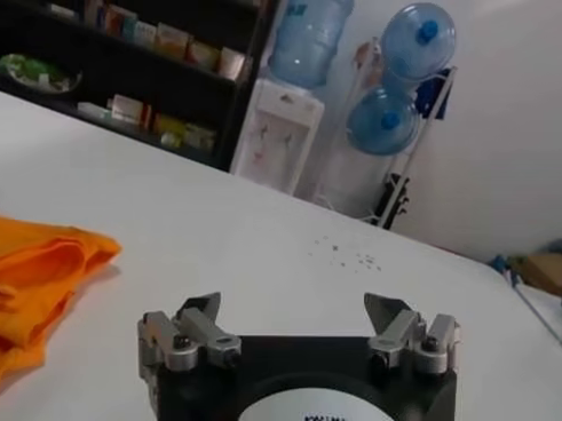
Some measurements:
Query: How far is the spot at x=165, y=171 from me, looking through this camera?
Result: approximately 608mm
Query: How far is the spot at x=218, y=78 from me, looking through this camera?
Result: approximately 1595mm
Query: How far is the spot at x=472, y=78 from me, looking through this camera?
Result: approximately 1778mm
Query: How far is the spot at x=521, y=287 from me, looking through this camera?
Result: approximately 663mm
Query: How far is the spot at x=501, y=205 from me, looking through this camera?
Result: approximately 2006mm
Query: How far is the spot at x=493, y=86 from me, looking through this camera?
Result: approximately 1783mm
